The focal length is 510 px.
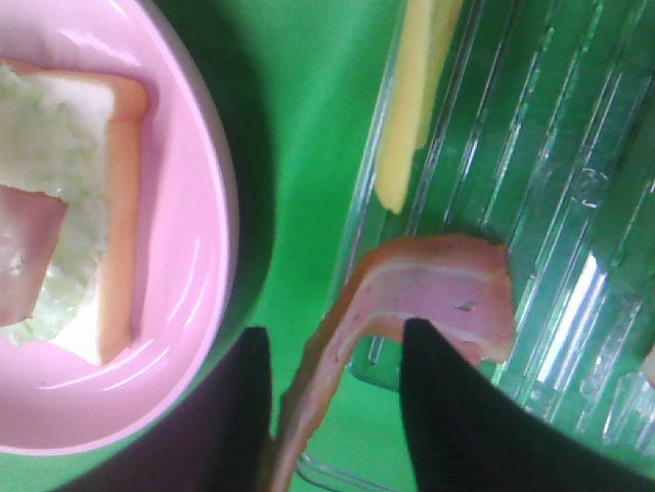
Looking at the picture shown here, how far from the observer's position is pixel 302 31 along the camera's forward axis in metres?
0.171

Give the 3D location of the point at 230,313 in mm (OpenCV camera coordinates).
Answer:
(-39, 34, 205)

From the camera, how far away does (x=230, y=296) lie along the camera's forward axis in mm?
203

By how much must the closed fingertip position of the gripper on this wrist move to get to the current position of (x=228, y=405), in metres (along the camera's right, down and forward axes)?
(-0.016, -0.002, -0.037)

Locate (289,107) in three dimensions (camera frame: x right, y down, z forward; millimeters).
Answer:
(-13, -42, 178)

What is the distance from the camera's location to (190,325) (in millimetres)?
191

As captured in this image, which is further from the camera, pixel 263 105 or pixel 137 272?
pixel 137 272

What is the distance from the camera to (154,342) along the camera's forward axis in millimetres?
207

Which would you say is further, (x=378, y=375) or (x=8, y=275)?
(x=378, y=375)

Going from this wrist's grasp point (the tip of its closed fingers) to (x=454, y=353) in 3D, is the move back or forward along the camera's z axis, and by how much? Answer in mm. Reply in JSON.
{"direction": "back", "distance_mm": 20}

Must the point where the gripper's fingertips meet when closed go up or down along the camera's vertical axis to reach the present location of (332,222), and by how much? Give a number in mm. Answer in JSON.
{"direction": "up", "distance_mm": 33}

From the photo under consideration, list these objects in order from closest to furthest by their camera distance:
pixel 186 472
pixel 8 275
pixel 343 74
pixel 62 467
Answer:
1. pixel 186 472
2. pixel 8 275
3. pixel 343 74
4. pixel 62 467

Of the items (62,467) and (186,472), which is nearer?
(186,472)

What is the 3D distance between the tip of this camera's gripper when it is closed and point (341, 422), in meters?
0.100

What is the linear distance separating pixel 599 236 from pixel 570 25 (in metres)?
0.067

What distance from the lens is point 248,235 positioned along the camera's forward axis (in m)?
0.194

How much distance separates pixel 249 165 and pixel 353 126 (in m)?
0.041

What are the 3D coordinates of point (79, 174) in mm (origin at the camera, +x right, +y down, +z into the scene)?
(-84, -18, 174)

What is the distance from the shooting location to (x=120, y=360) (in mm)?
211

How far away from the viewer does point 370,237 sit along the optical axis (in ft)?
0.605

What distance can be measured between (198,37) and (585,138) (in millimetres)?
133

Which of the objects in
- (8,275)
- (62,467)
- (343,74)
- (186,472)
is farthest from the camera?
(62,467)

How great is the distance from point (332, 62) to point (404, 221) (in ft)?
0.196

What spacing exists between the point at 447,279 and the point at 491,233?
23 mm

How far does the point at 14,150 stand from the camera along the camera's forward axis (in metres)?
0.168

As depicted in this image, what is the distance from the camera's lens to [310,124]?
0.178 metres

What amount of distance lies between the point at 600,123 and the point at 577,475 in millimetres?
129
